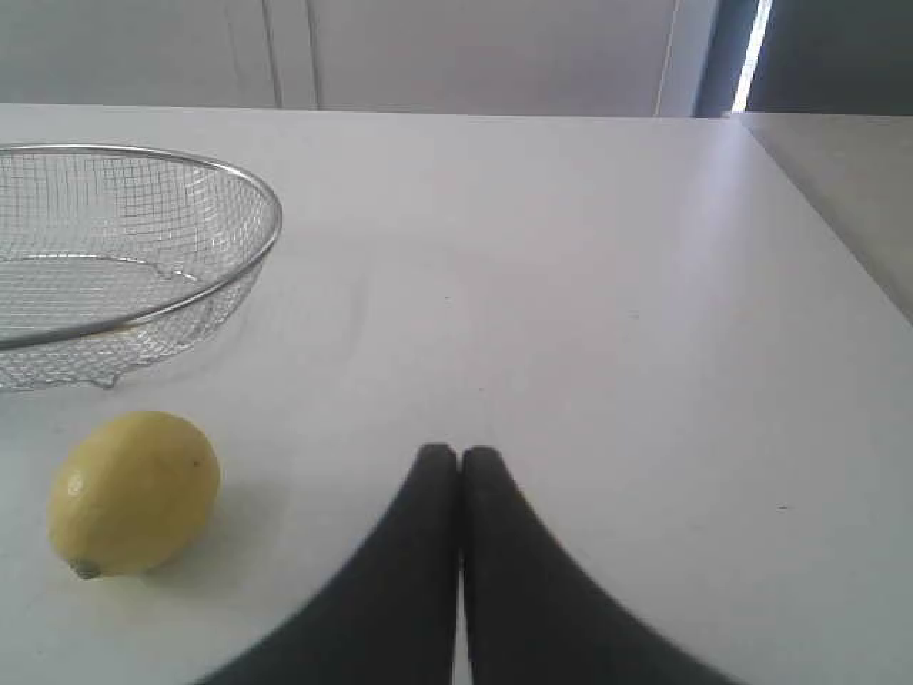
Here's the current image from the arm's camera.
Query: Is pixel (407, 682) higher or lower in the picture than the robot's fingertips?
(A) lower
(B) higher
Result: (A) lower
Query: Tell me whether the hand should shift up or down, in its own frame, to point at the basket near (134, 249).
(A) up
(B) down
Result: (B) down
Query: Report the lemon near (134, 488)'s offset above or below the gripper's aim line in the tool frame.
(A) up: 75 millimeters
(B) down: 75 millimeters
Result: (B) down: 75 millimeters
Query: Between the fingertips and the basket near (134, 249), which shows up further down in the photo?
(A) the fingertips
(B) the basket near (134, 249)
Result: (A) the fingertips
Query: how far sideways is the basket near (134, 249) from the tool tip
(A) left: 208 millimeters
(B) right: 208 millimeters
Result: (A) left: 208 millimeters
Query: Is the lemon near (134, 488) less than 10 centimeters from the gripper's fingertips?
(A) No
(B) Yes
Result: (A) No
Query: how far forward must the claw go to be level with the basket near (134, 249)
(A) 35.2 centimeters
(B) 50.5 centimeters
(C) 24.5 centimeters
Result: (A) 35.2 centimeters
